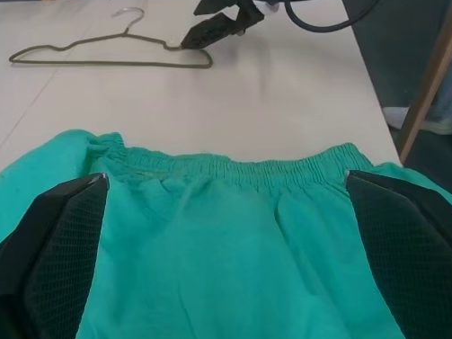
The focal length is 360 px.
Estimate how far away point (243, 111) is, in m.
0.36
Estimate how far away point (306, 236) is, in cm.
22.9
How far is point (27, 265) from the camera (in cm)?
6.1
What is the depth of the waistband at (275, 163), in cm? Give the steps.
Physical span ≈ 20.4 cm
Endpoints: (105, 156), (370, 168)
Apparent span = √((370 − 105)² + (168 − 156)²) = 265 px
Distance = focal length × physical span ÷ apparent span = 360 × 20.4 ÷ 265 = 27.7 cm
